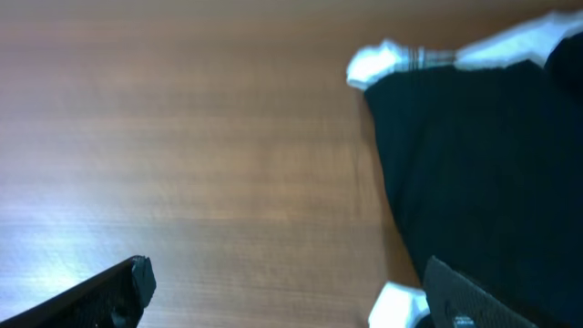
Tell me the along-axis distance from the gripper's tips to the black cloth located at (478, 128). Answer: That'd be 251 millimetres.
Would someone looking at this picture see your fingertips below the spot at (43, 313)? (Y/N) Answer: N.
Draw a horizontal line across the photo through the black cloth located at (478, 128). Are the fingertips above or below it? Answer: In the photo, the fingertips are below the black cloth located at (478, 128).
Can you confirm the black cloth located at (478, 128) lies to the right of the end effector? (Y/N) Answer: Y
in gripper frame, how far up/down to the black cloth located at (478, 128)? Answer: Move 33 millimetres down.
